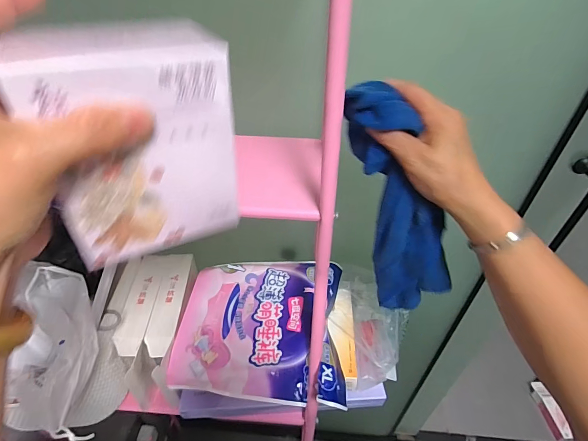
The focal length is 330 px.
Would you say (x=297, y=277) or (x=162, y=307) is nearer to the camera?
(x=162, y=307)

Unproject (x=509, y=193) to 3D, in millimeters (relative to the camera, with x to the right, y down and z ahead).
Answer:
(353, -45, 541)

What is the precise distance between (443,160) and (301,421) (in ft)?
1.355

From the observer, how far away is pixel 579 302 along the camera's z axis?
254 millimetres

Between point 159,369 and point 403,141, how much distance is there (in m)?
0.396

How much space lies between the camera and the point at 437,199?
29.0 centimetres

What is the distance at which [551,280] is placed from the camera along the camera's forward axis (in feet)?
0.856

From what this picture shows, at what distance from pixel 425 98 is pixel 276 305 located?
13.61 inches

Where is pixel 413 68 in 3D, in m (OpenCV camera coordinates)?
(0.255, -0.325, 0.707)

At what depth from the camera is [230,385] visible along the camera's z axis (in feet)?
1.426

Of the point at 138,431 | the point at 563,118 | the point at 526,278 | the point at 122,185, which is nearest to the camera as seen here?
the point at 122,185

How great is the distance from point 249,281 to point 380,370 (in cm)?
23.4

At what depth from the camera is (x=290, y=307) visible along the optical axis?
0.497 m

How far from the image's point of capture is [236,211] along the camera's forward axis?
0.797 ft

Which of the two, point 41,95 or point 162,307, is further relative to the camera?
point 162,307

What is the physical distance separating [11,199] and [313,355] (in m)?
0.366

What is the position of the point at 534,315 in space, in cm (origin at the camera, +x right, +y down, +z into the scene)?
(19.2, 7.5, 26.3)

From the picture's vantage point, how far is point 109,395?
0.456m

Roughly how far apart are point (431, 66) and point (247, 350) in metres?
0.635

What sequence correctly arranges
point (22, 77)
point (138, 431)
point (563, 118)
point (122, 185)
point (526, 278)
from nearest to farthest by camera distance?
point (22, 77), point (122, 185), point (526, 278), point (563, 118), point (138, 431)

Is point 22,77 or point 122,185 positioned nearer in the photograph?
point 22,77

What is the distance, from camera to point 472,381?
3.963 feet

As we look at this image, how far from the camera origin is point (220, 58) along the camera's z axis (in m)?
0.175
